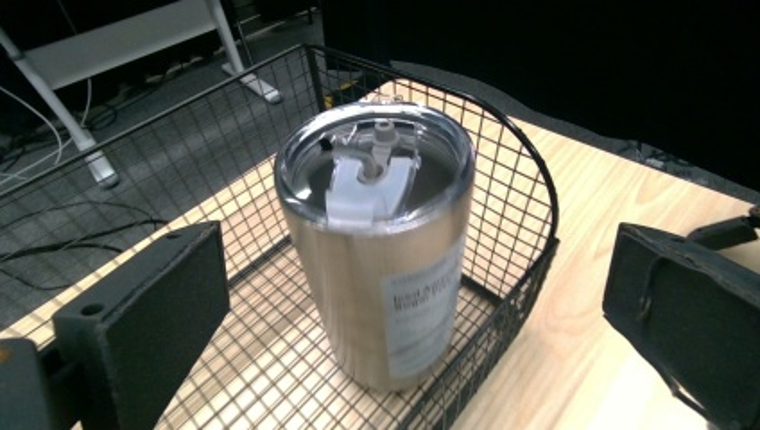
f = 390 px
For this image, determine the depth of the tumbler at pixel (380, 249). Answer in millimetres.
Roughly 149mm from the viewpoint.
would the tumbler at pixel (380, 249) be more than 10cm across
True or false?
false
